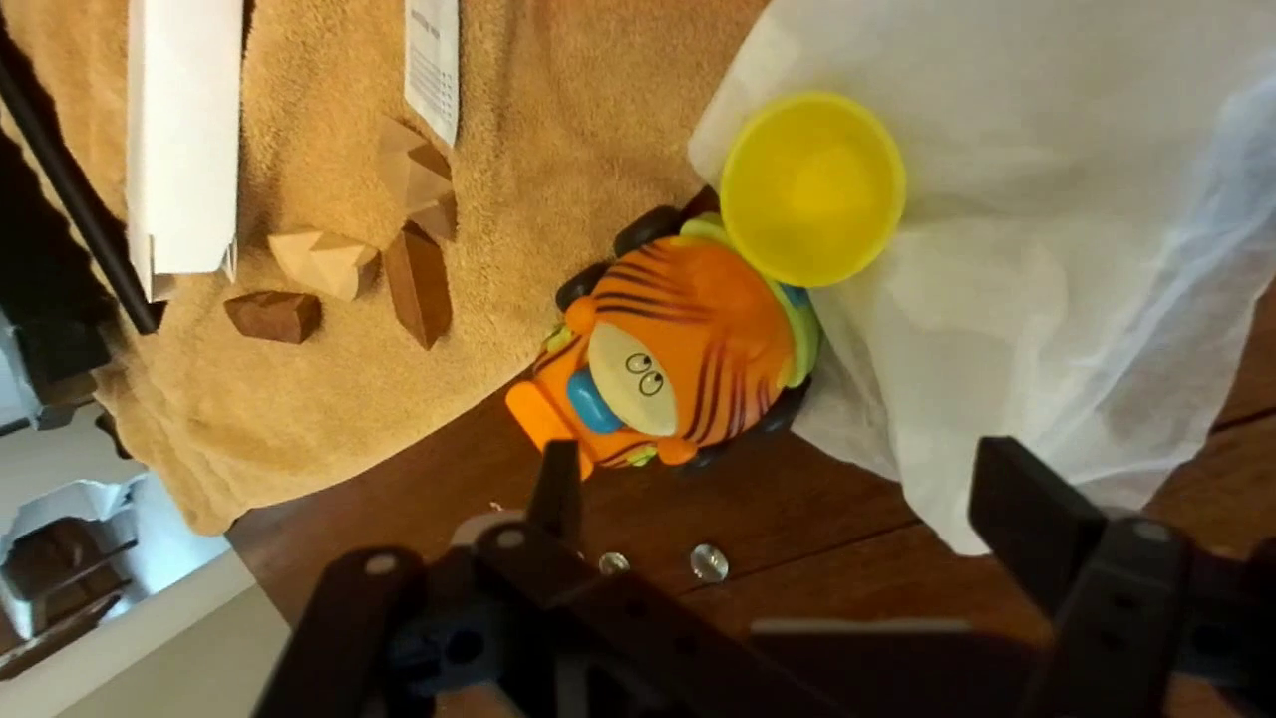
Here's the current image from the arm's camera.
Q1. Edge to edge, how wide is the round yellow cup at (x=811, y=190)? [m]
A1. It's about 0.058 m across.

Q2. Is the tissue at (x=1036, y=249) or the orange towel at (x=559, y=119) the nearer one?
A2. The tissue sits closer.

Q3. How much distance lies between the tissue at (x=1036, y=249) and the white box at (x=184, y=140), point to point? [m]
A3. My estimate is 0.390 m.

